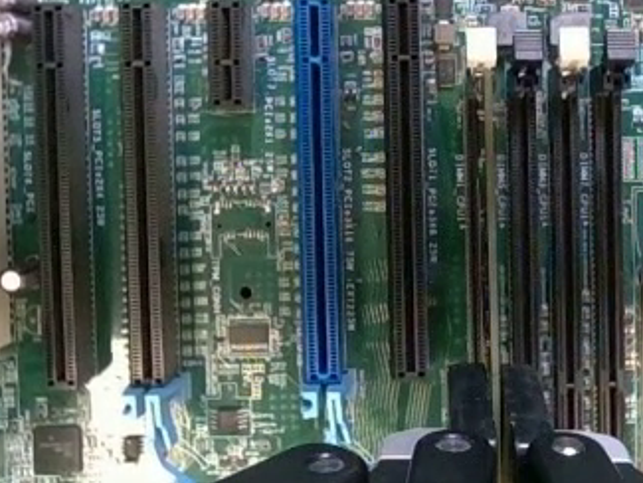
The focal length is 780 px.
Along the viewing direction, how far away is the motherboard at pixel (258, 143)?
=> Seen from the camera, the motherboard at pixel (258, 143) lies at a depth of 0.195 m.
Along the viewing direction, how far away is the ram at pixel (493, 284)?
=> Seen from the camera, the ram at pixel (493, 284) lies at a depth of 0.189 m.
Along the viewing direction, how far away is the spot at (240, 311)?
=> Seen from the camera, the spot at (240, 311) lies at a depth of 0.200 m.
